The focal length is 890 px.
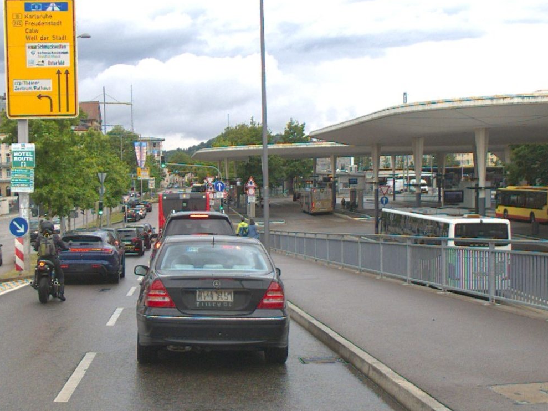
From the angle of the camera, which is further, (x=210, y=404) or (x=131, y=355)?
(x=131, y=355)

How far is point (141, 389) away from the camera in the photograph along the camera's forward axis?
28.0 feet

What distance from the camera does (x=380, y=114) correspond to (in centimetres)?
4428

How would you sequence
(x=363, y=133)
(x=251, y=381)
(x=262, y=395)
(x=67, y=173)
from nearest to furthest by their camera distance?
(x=262, y=395) < (x=251, y=381) < (x=67, y=173) < (x=363, y=133)

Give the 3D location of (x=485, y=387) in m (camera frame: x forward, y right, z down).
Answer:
(7.63, 1.76, 1.45)

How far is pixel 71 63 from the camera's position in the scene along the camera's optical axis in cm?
2863

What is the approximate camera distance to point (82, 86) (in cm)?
2867

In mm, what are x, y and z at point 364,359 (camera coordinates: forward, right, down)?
(9715, 967, 1583)

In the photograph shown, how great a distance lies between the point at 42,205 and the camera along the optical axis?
135 ft

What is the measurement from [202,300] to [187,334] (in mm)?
367

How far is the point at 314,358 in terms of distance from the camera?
10414mm

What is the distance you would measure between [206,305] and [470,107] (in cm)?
3131

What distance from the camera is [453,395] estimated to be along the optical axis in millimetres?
7320

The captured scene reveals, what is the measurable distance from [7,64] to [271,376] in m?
21.8

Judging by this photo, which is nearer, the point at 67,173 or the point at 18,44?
the point at 18,44

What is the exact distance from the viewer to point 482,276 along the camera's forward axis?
15160 millimetres

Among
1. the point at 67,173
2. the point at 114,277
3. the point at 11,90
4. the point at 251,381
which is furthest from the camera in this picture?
the point at 67,173

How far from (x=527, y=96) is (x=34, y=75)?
65.9 ft

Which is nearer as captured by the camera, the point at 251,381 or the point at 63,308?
the point at 251,381

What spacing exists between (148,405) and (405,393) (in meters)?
2.26

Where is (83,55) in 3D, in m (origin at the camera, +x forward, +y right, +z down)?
(28.84, -6.21, -4.67)

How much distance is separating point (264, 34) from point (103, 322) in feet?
39.3

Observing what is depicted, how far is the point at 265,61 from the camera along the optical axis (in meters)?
23.9
